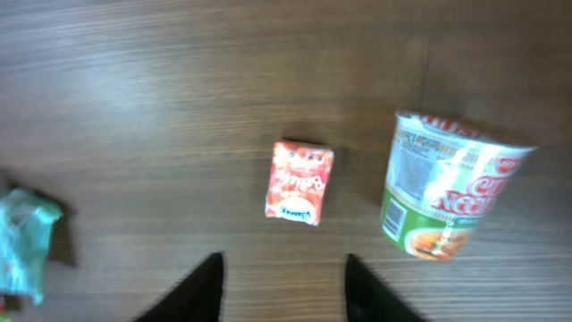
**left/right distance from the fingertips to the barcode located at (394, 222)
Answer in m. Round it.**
right: 0.09

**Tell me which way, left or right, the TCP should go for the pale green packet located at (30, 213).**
left

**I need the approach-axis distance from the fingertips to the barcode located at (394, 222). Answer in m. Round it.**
0.13

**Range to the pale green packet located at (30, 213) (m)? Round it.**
0.30

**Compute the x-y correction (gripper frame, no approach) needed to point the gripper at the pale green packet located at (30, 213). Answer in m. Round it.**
left: 0.26, down: 0.10

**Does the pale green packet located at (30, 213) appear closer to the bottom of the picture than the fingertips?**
no

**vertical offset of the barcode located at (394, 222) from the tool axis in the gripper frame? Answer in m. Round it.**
down: 0.08

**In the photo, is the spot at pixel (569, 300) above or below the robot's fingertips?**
below

